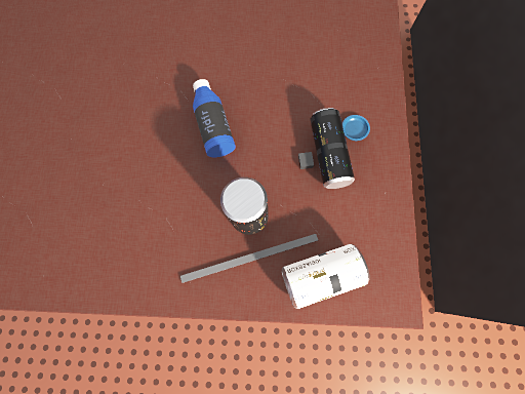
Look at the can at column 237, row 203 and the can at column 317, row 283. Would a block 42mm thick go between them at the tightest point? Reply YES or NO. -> YES
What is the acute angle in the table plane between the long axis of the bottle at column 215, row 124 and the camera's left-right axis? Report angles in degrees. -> 72°
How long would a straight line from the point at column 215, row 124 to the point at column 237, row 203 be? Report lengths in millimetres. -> 178mm
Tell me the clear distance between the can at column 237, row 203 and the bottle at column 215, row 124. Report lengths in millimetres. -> 90mm
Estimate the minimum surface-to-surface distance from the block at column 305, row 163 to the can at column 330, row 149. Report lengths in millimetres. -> 9mm
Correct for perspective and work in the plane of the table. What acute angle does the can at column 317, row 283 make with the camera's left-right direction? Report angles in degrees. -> 18°
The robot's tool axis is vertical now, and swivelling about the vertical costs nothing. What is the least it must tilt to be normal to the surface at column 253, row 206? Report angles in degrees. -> 0°
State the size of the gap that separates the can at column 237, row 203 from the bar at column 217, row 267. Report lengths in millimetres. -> 31mm
